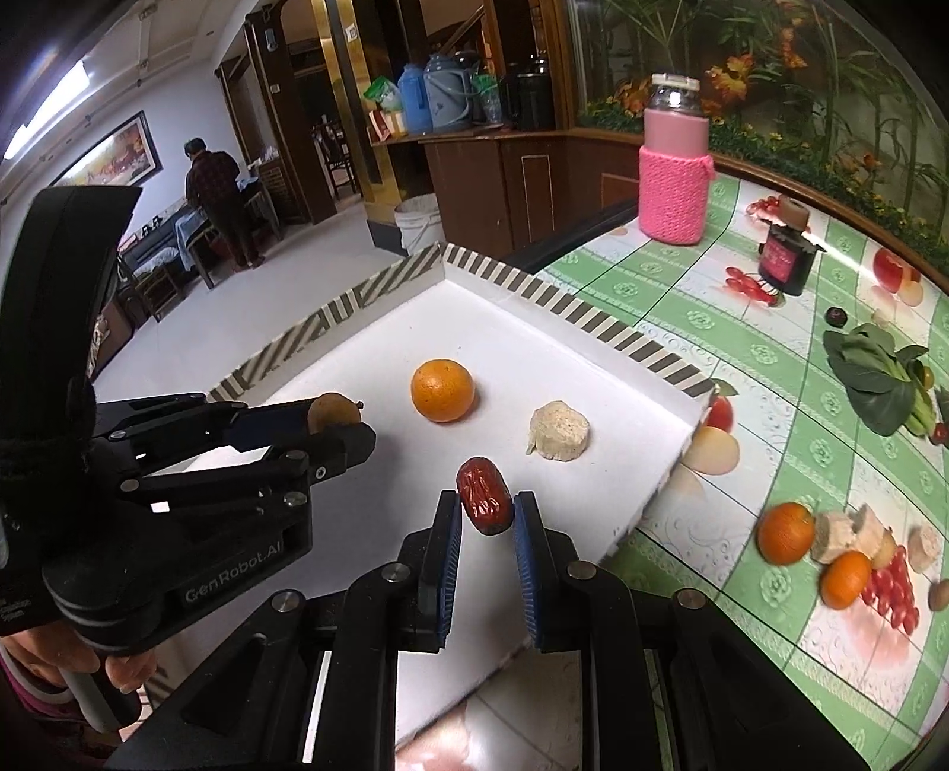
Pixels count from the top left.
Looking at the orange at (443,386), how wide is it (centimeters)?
Close to 3 cm.
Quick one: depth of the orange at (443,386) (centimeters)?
The depth is 18 cm.
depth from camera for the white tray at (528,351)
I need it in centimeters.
It's roughly 23 cm from the lens.
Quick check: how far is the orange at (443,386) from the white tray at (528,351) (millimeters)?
That's roughly 70 mm.
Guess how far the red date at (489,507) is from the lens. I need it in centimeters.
Depth: 11 cm.
